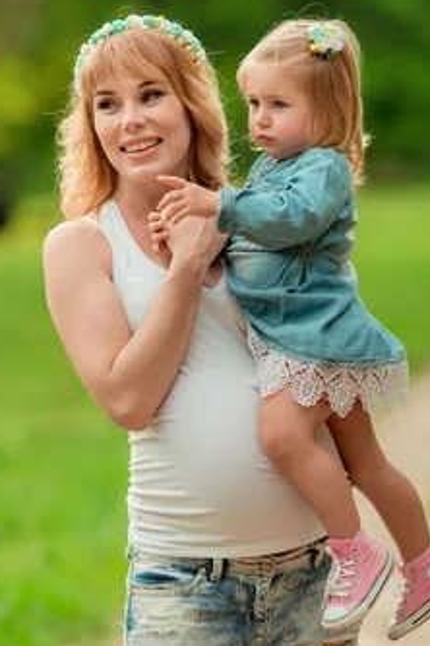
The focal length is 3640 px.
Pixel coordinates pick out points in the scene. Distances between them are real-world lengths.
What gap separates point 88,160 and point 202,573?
0.83 m

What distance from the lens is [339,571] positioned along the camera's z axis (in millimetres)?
6248

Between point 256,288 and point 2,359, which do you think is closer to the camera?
point 256,288

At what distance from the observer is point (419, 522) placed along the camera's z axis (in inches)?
261

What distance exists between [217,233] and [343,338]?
11.0 inches

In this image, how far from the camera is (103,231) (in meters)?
6.37

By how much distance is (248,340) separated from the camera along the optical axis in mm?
6299

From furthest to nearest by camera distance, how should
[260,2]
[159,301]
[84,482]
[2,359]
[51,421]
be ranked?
1. [260,2]
2. [2,359]
3. [51,421]
4. [84,482]
5. [159,301]

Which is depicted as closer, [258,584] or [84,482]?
[258,584]

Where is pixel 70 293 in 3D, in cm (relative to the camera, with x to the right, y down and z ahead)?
(-25, -5, 621)

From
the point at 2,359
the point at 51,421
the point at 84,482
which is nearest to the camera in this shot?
the point at 84,482

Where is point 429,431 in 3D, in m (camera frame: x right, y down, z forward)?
(1.32, 0.67, 22.42)

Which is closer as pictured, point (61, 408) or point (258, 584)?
point (258, 584)

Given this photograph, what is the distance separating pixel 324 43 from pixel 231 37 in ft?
200

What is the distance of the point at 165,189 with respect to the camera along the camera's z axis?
6438 millimetres

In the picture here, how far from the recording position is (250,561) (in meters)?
6.26

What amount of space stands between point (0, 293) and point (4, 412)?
1485cm

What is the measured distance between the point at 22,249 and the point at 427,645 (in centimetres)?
4170

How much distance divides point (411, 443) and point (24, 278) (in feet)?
79.7

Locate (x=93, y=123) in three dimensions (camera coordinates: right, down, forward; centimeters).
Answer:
(-22, -36, 650)

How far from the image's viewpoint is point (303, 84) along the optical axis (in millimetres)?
6312

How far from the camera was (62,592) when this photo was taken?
14.4 metres

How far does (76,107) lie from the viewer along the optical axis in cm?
660
